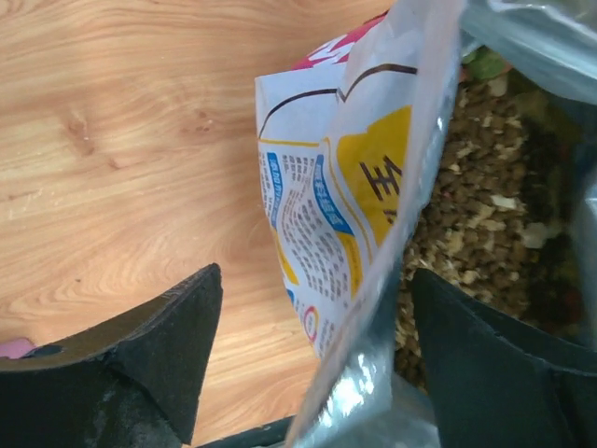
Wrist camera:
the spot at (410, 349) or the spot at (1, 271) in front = spot at (410, 349)
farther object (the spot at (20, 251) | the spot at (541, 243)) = spot at (20, 251)
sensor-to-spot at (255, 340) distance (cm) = 35.9
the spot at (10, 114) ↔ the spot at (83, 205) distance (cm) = 8.0
